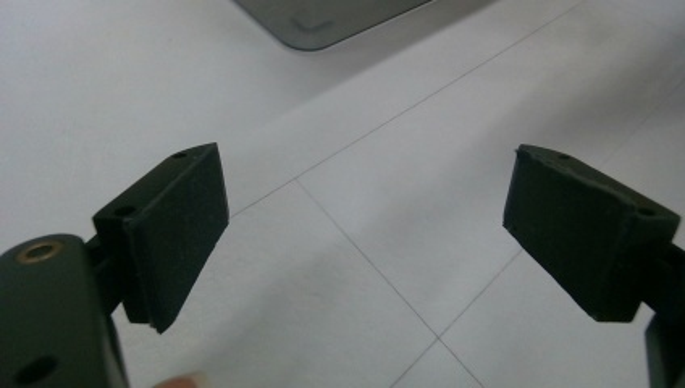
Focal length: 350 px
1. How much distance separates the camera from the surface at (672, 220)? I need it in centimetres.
The depth is 6.3 cm.
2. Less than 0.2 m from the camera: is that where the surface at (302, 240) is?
yep
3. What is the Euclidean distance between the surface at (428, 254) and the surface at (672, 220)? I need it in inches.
Roughly 3.8 in.
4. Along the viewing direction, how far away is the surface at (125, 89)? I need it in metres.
Depth: 0.189 m.
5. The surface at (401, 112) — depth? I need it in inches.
I'd estimate 7.8 in.
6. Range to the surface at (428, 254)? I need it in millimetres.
The surface at (428, 254) sits about 154 mm away.
